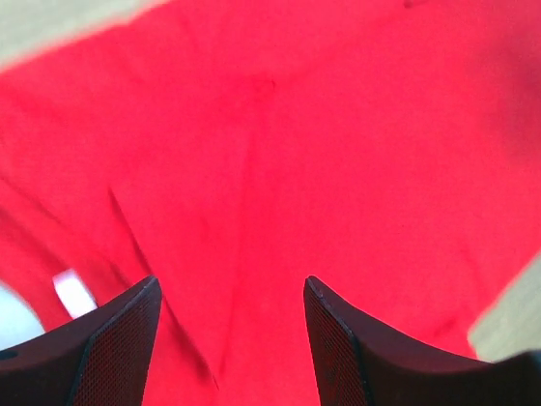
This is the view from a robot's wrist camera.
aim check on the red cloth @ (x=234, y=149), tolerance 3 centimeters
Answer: no
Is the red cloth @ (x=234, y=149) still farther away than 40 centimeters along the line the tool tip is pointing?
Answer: no
